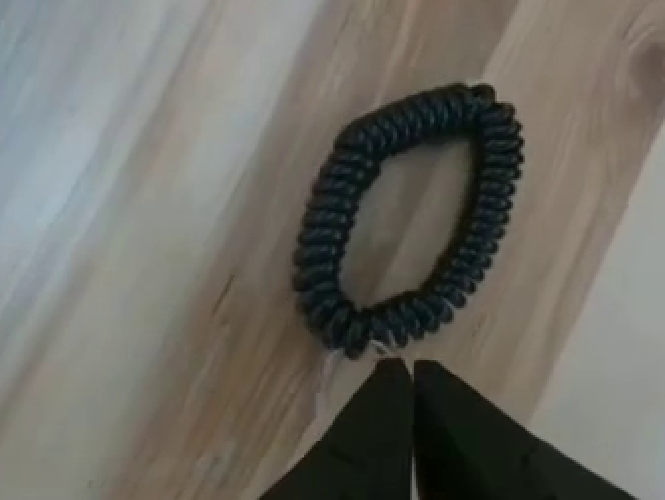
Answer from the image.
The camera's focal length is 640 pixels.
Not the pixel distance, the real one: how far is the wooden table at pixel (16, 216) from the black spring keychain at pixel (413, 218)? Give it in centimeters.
7.6 centimeters.
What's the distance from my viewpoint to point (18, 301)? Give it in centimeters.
11.8 centimeters.
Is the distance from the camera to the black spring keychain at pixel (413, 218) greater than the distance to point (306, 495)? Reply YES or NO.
YES.
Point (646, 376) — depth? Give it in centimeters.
14.7 centimeters.
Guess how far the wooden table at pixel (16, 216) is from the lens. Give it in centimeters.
11.9 centimeters.
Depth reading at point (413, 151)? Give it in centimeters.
13.5 centimeters.
